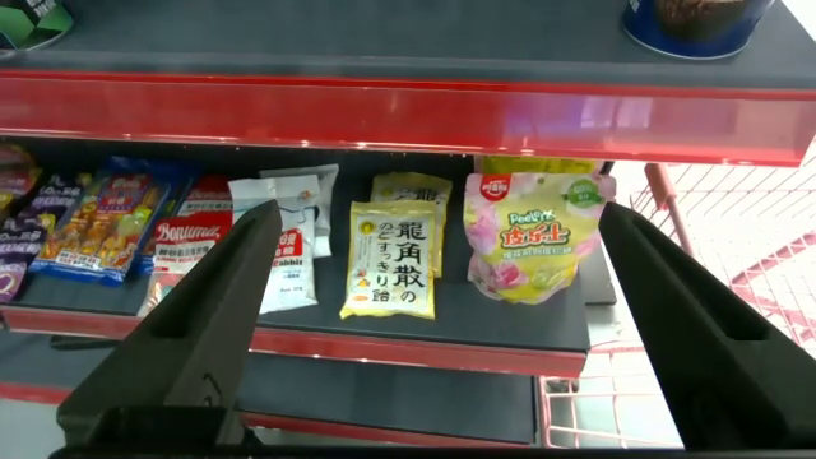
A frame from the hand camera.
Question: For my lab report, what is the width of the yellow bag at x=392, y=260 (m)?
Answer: 0.124 m

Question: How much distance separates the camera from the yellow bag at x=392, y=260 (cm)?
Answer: 61.2 cm

